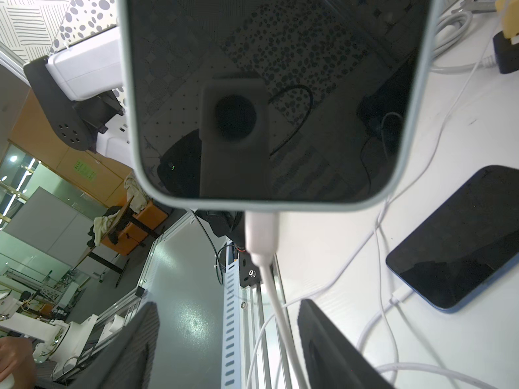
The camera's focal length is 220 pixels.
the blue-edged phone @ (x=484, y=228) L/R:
right
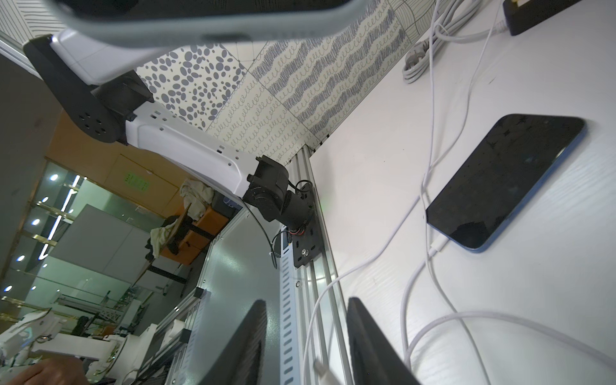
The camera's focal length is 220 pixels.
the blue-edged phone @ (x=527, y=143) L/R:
right
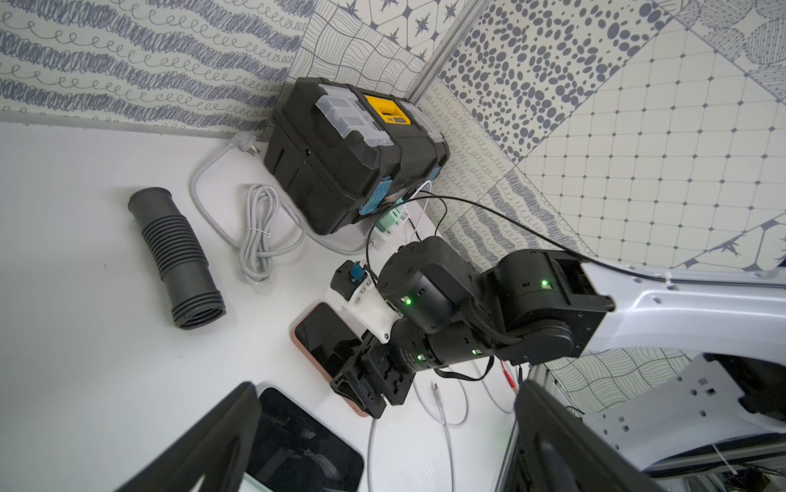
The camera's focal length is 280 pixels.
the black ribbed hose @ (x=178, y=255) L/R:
left
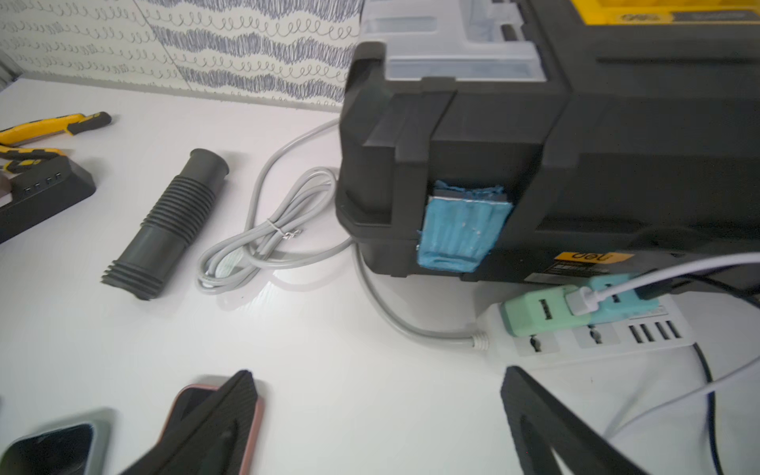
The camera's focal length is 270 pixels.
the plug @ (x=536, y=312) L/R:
right
